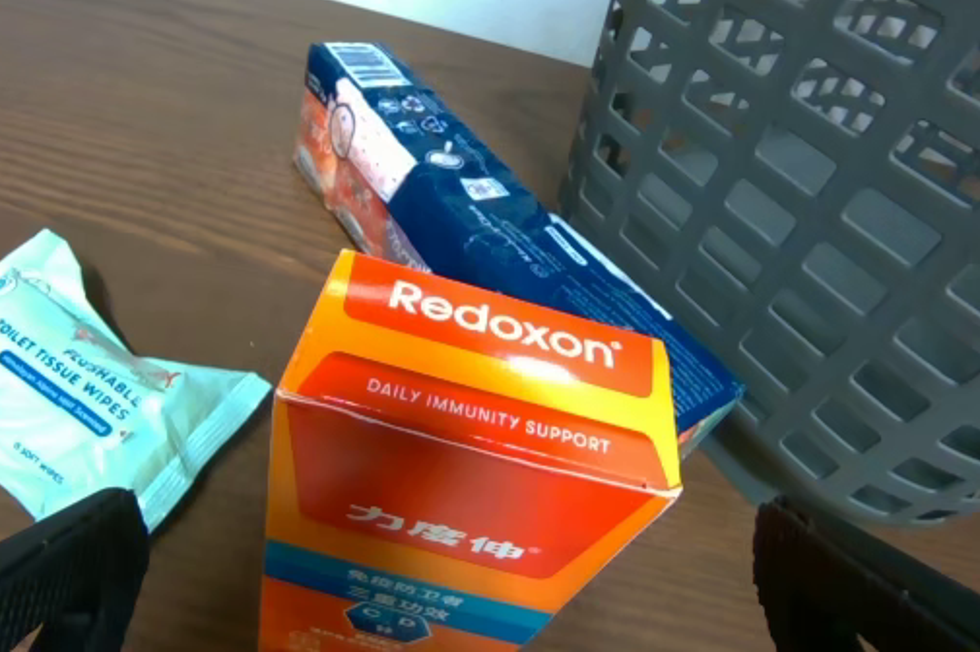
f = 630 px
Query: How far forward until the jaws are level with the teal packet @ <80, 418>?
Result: 91 mm
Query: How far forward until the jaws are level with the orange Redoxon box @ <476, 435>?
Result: 11 mm
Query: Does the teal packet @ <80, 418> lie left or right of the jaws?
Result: left
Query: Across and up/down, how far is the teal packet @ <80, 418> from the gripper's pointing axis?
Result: 116 mm left, then 48 mm down
